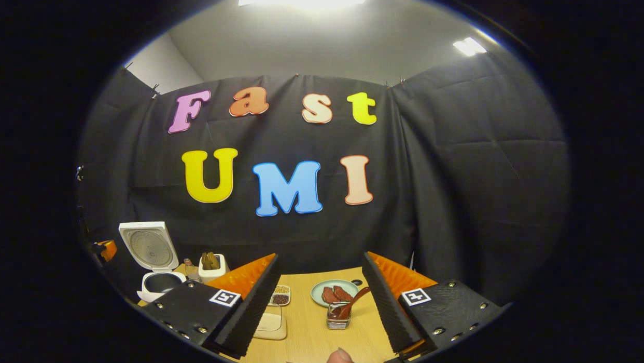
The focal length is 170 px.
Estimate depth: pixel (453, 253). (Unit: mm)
570 mm.
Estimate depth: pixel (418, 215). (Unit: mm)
826 mm.
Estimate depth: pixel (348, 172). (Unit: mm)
918 mm.
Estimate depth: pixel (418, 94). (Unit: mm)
839 mm.
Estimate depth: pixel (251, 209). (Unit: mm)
798 mm.
